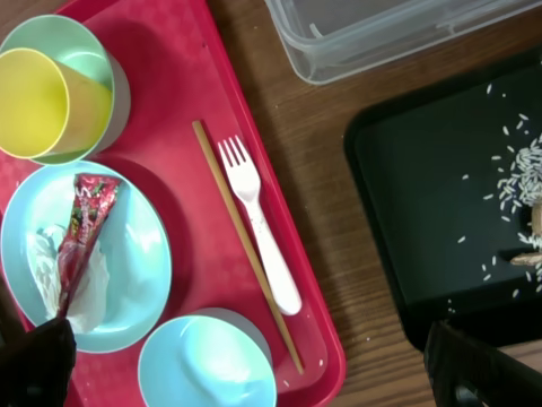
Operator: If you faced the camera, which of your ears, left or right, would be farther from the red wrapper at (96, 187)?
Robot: left
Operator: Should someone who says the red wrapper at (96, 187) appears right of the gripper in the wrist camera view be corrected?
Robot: yes
